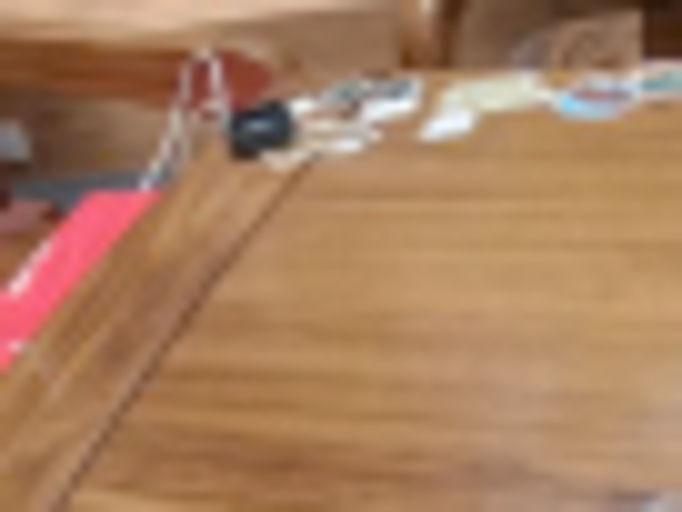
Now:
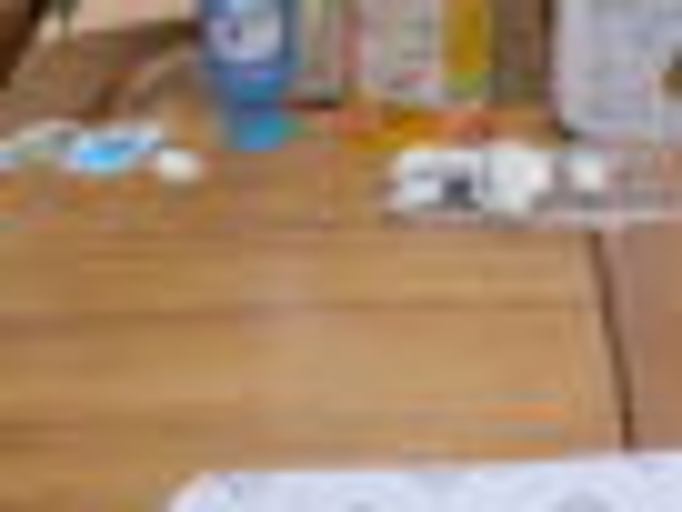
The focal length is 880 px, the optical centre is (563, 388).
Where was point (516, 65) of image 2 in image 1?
out of view
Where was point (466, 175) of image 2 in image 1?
out of view
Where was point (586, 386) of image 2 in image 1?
out of view
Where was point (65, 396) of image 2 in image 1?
out of view
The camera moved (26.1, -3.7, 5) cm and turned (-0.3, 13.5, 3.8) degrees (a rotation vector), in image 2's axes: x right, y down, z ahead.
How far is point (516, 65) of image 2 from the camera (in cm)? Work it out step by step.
In image 1: out of view, so can't triangulate
Estimated depth ≈ 111.8 cm
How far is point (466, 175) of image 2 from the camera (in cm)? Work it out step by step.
In image 1: out of view, so can't triangulate
Estimated depth ≈ 40.5 cm
